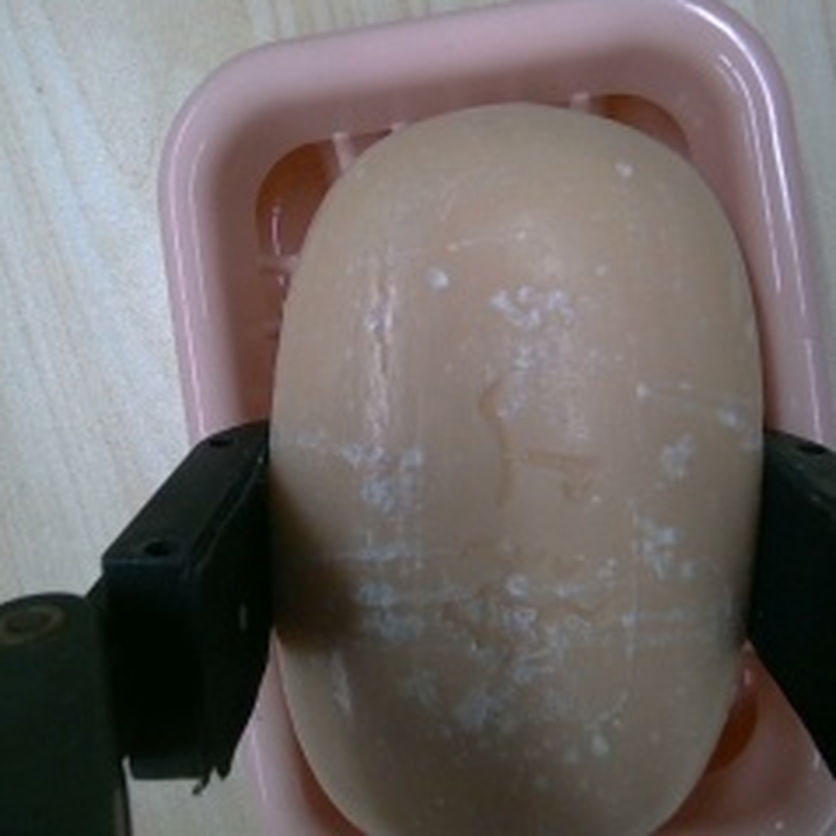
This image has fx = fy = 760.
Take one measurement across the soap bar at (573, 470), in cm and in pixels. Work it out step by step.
Actual size ≈ 4.8 cm
Edge pixels: (274, 470), (757, 470)
Apparent size = 757 - 274 = 483 px
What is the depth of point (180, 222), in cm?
10.2
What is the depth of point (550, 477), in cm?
6.8
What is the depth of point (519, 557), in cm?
6.8
